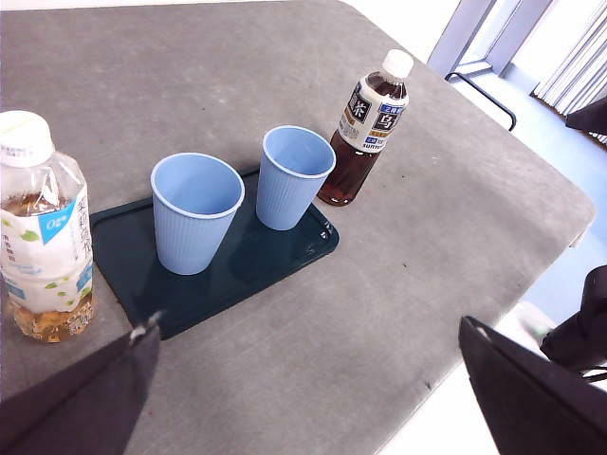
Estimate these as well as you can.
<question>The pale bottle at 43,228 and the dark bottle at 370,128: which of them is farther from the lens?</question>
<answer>As for the pale bottle at 43,228 and the dark bottle at 370,128, the farther away is the dark bottle.</answer>
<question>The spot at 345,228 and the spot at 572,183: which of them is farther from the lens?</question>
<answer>As for the spot at 345,228 and the spot at 572,183, the farther away is the spot at 572,183.</answer>
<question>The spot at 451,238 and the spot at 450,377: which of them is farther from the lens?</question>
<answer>As for the spot at 451,238 and the spot at 450,377, the farther away is the spot at 451,238.</answer>
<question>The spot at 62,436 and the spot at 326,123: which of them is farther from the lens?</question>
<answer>As for the spot at 62,436 and the spot at 326,123, the farther away is the spot at 326,123.</answer>
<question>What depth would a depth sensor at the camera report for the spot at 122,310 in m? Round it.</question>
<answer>The spot at 122,310 sits 0.41 metres from the camera.</answer>
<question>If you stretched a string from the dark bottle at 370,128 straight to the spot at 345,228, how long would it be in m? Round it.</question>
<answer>The dark bottle at 370,128 and the spot at 345,228 are 0.14 metres apart.</answer>
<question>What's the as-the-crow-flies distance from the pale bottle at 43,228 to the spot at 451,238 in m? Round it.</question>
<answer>The straight-line distance between the pale bottle at 43,228 and the spot at 451,238 is 0.53 metres.</answer>
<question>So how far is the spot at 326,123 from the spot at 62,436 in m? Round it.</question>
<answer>As the crow flies, the spot at 326,123 to the spot at 62,436 is 0.69 metres.</answer>
